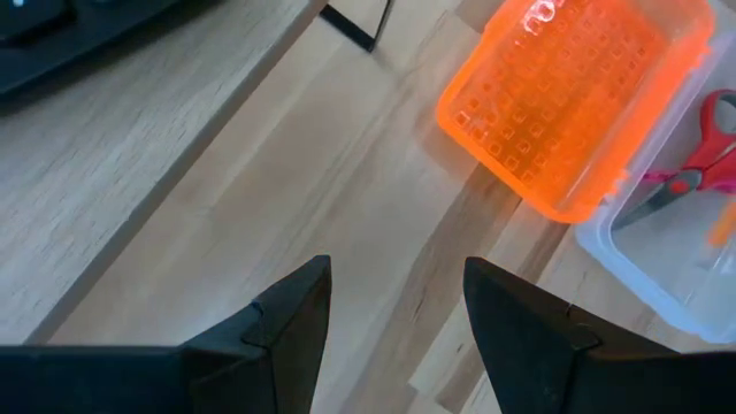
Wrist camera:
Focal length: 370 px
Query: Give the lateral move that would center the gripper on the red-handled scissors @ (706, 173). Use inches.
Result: 10.0 inches to the right
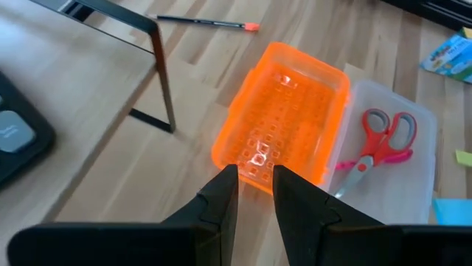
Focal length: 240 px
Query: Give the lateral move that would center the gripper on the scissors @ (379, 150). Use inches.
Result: 7.3 inches to the right
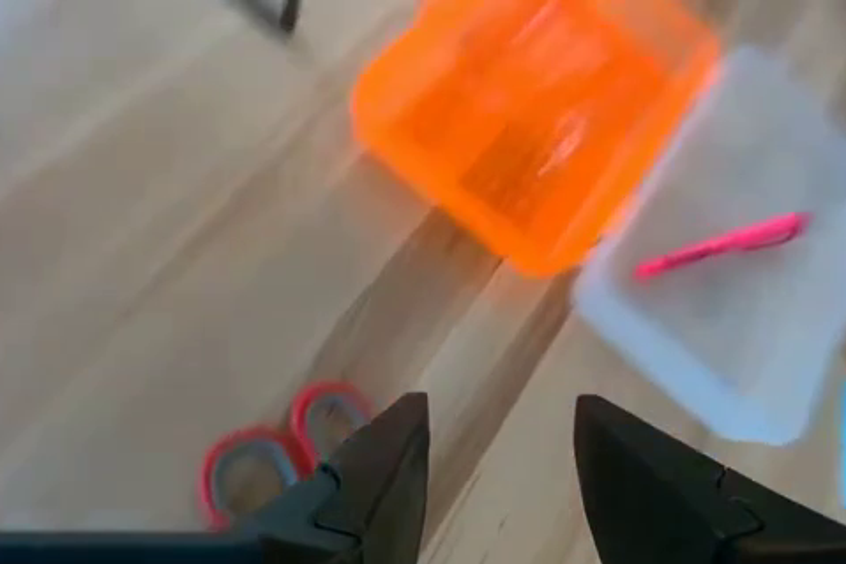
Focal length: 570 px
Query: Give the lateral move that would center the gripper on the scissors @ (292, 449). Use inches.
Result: 3.1 inches to the left
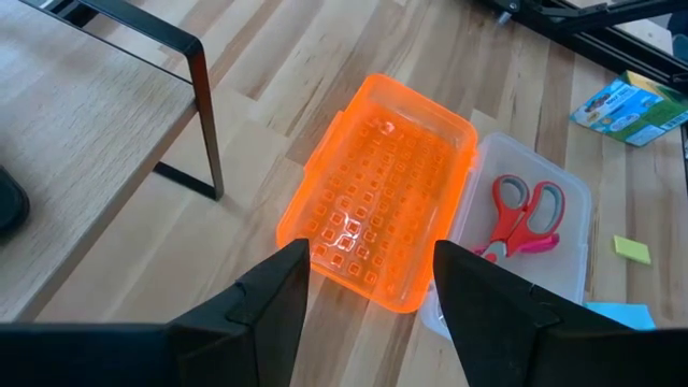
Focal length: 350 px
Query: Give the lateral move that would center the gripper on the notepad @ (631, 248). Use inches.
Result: 12.5 inches to the right
